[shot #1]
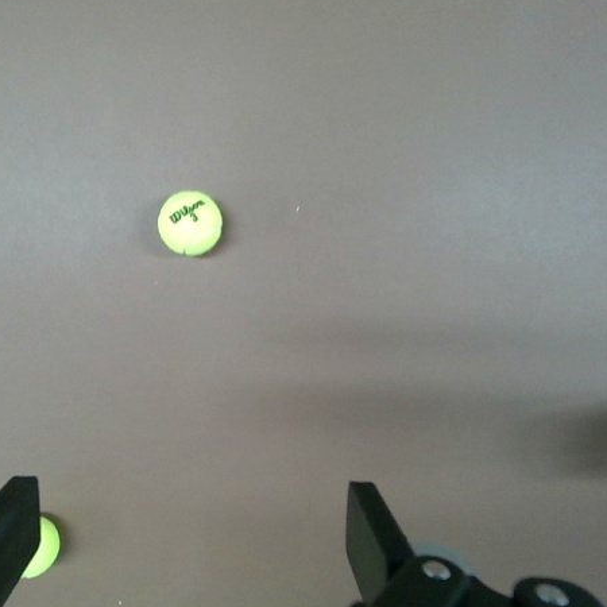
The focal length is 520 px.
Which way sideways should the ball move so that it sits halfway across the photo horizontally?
right
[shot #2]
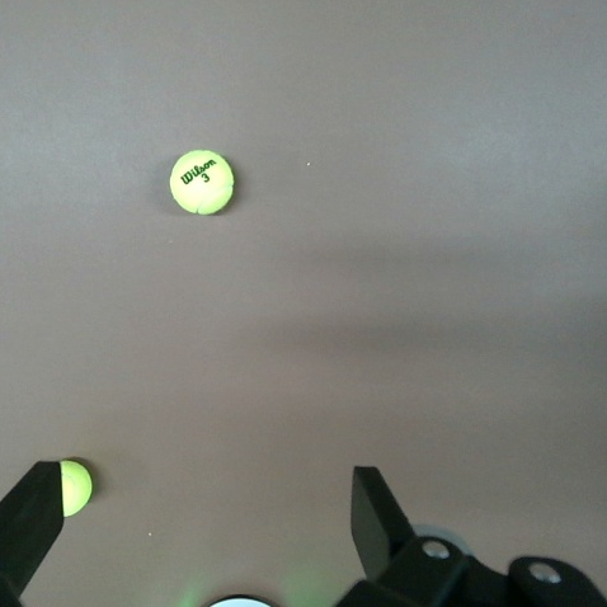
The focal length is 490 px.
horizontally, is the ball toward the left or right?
left
